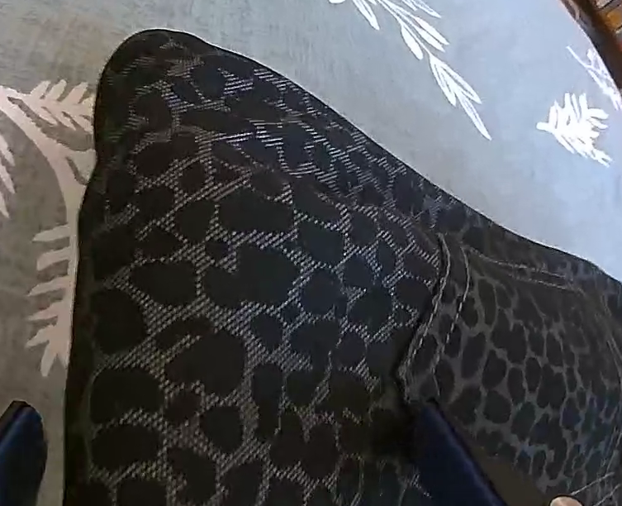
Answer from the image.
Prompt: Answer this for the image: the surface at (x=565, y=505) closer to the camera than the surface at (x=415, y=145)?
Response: yes

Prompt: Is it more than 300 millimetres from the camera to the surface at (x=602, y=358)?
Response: no

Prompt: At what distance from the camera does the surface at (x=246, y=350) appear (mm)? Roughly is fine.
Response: 94 millimetres

